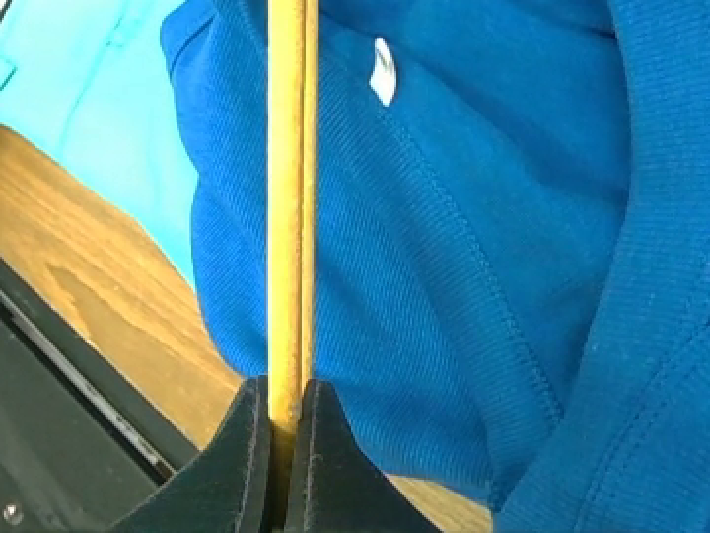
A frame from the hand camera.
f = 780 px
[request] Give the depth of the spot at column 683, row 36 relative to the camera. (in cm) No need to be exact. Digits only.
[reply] 18
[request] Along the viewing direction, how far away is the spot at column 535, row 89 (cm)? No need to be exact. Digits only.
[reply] 22
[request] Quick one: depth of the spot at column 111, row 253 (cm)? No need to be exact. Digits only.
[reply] 38
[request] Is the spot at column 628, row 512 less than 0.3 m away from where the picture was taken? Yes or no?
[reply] Yes.
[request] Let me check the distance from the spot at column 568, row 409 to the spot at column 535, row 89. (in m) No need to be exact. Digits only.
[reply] 0.09
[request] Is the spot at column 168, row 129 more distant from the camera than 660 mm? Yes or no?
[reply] No.
